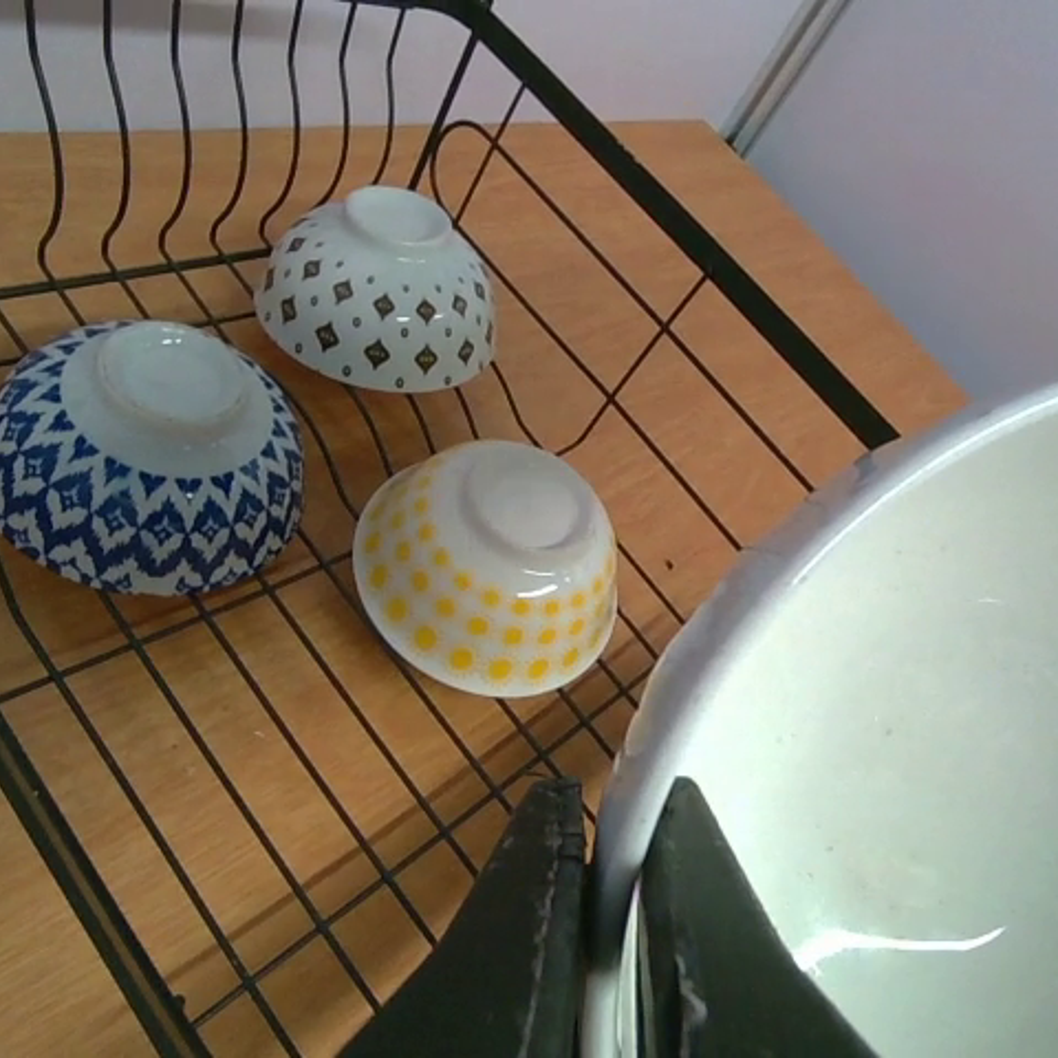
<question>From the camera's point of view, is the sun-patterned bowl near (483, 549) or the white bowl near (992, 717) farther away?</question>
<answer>the sun-patterned bowl</answer>
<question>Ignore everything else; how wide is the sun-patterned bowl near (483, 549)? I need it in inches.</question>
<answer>4.2 inches</answer>
